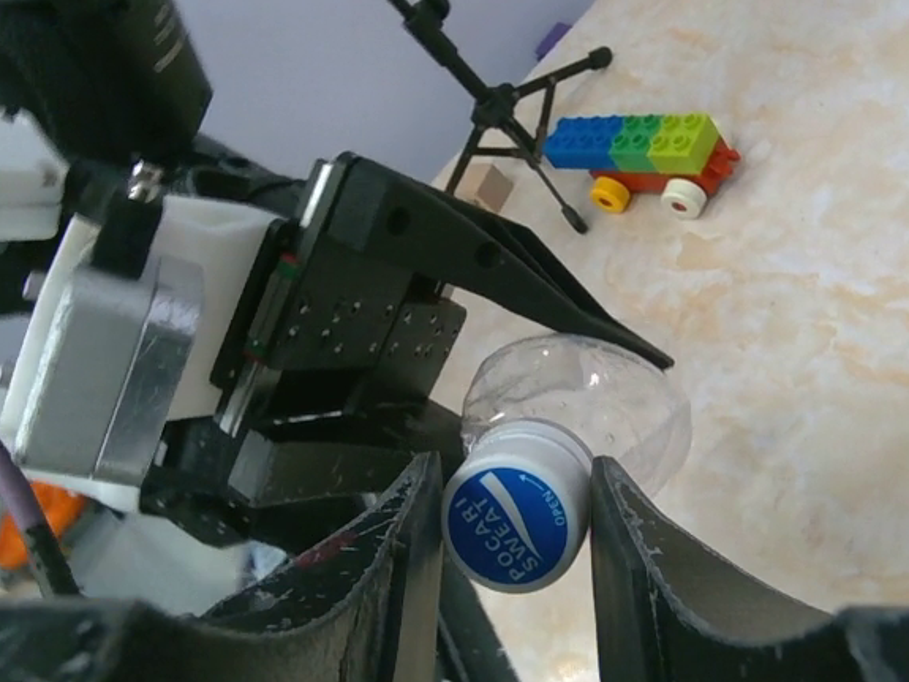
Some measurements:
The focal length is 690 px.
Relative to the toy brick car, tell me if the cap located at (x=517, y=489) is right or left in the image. Left
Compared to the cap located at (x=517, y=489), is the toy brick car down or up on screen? Up
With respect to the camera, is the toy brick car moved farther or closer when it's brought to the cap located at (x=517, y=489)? Closer
